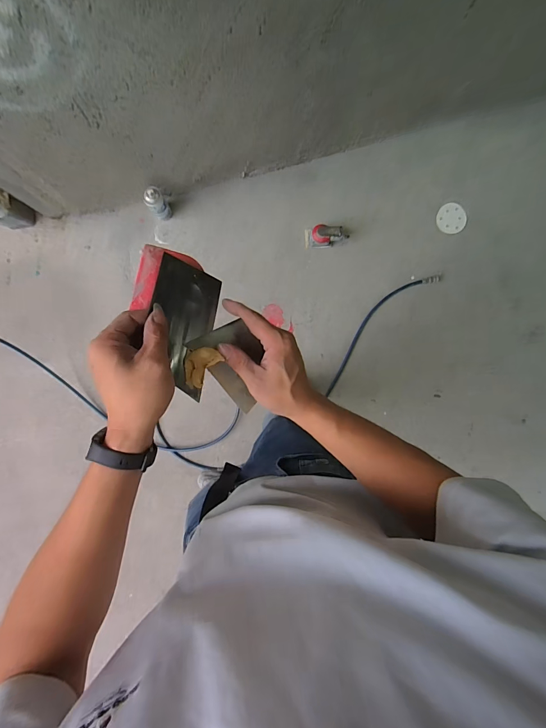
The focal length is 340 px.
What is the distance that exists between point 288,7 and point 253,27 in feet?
0.263

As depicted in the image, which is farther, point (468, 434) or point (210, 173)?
point (468, 434)

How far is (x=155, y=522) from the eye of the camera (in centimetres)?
131.0

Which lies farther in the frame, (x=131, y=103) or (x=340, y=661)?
(x=131, y=103)

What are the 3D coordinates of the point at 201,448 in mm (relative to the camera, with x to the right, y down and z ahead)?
(-291, 344, 1368)

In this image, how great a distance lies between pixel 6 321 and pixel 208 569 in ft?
4.571

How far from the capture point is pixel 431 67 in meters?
0.975

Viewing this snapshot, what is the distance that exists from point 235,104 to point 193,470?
1.247 metres

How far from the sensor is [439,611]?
199mm

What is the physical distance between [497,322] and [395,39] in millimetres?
1052

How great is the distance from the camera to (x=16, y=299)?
1297mm

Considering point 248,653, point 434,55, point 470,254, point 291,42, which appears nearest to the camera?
point 248,653

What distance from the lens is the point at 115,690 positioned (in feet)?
0.764

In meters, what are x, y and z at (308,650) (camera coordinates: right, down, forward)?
(0.021, 0.173, 0.203)

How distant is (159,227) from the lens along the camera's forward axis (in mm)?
1304

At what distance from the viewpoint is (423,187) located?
1.275 m

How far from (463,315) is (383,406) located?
540 millimetres

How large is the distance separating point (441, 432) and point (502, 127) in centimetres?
115.0

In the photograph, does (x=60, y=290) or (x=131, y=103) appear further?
(x=60, y=290)

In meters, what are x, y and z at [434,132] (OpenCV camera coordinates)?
(0.587, -0.840, 1.224)

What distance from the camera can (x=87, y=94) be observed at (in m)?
0.791

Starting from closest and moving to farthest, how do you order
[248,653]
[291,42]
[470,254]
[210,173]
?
[248,653] → [291,42] → [210,173] → [470,254]

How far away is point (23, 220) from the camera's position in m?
1.267
